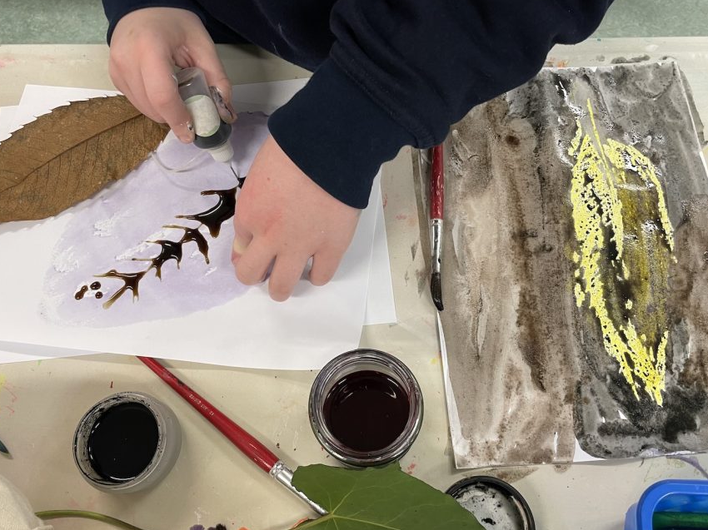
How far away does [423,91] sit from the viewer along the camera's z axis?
41 centimetres

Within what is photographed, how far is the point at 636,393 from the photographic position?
503 millimetres

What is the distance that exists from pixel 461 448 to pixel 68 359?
1.22 feet

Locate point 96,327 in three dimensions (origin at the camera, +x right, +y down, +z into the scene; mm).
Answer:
(-244, 59, 540)

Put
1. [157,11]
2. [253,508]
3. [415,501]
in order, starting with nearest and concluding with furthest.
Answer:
[415,501] → [253,508] → [157,11]

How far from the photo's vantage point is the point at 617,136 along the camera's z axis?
595 mm

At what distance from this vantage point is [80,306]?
549 mm

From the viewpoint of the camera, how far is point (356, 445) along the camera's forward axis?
0.47 metres

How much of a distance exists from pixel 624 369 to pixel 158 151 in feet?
1.68

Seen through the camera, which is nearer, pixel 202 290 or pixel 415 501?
pixel 415 501

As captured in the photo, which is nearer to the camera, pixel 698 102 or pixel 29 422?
pixel 29 422

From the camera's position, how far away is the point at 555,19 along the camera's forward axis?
393 mm

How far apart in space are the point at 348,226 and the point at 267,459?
8.2 inches

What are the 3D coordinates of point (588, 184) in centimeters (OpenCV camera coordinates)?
(24, -8, 57)

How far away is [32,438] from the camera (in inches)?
20.2

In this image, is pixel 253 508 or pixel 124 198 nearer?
pixel 253 508

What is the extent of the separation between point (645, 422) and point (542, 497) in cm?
11

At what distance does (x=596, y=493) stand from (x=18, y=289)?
0.57 m

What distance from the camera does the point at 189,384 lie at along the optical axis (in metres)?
0.53

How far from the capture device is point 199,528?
49cm

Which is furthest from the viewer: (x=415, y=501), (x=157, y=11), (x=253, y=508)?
(x=157, y=11)

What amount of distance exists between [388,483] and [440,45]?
1.00 ft

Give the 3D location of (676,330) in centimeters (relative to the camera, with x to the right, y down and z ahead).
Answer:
(30, 6, 52)
